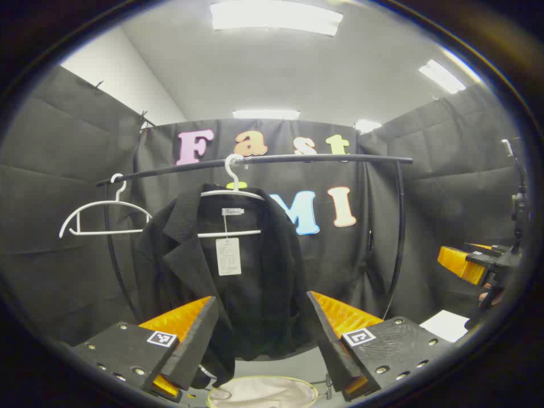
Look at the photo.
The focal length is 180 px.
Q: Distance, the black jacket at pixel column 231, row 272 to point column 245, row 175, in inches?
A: 33.2 inches
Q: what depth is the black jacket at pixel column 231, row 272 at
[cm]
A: 36.3 centimeters
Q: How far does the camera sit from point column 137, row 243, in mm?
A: 233 millimeters
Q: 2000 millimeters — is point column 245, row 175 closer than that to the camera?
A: Yes
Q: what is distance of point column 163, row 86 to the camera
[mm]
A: 1715 millimeters
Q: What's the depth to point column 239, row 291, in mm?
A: 362 millimeters
